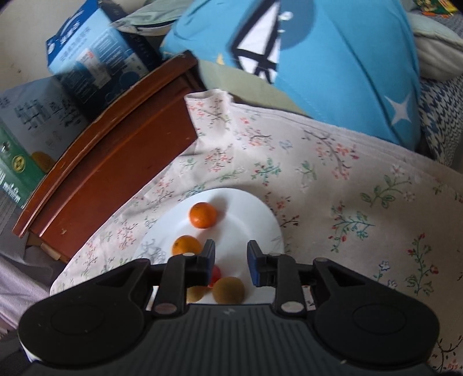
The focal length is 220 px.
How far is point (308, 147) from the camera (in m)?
0.18
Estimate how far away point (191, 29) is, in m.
0.21
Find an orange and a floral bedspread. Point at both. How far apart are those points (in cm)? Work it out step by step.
Orange: pixel (203, 214), depth ~ 24.2 cm
Floral bedspread: pixel (356, 200), depth ~ 15.3 cm
Gap in the image plane ~ 13.3 cm
Depth gap = 24.2 - 15.3 = 8.9 cm
Distance = sqrt(gap in the image plane**2 + depth gap**2) = sqrt(13.3**2 + 8.9**2) = 16.0 cm
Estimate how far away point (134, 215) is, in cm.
34.7
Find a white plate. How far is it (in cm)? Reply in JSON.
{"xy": [245, 219], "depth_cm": 23.1}
